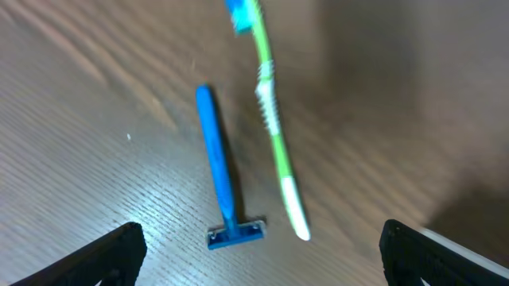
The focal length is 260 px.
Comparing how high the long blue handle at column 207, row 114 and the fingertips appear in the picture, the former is higher.
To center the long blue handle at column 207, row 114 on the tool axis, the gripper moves 33 mm left and 12 mm up.
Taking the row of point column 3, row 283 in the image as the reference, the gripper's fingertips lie above it.
